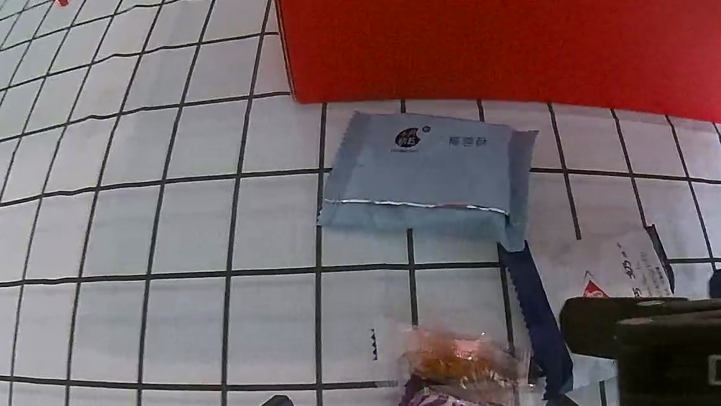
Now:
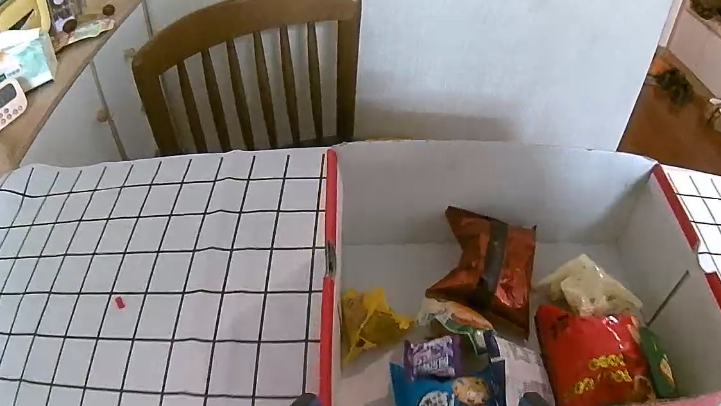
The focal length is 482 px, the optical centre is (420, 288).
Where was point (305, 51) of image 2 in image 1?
out of view
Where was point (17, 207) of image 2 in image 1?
out of view
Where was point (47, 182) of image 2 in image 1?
out of view
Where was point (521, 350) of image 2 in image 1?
out of view
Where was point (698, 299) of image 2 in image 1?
out of view
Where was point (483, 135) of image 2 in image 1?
out of view
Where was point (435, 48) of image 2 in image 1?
out of view
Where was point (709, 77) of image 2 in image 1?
out of view
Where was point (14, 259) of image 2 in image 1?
out of view
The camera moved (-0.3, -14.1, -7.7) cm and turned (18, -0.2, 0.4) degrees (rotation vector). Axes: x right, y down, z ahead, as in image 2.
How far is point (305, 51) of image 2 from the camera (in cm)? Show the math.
Same point in image 1: out of view, so can't triangulate
Estimated depth ≈ 87.5 cm
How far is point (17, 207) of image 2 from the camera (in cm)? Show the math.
Same point in image 1: out of view, so can't triangulate
Estimated depth ≈ 41.8 cm
